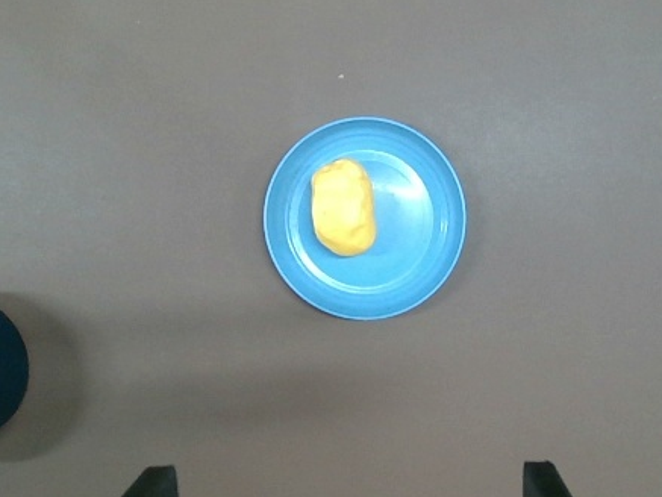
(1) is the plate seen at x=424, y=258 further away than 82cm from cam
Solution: no
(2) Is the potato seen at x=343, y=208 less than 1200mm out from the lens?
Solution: yes
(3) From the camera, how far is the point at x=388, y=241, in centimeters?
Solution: 58.2cm
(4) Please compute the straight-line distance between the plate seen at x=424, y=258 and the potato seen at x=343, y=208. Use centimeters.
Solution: 10.0cm
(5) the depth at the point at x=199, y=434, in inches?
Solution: 24.5in
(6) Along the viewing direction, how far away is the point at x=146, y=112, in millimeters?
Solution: 610mm
